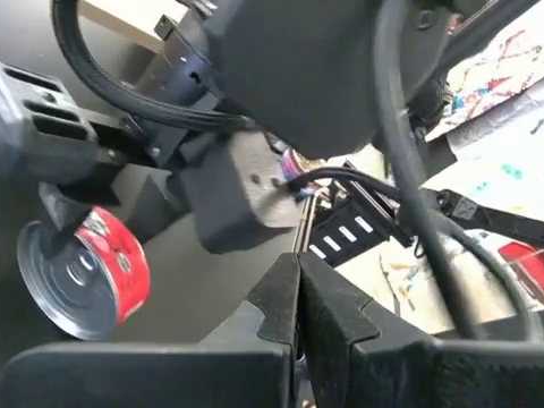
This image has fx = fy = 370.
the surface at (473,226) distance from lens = 68.8 cm
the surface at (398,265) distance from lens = 258.4 cm
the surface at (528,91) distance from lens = 294.8 cm
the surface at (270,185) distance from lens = 17.3 cm
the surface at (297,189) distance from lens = 18.4 cm
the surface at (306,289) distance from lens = 8.4 cm
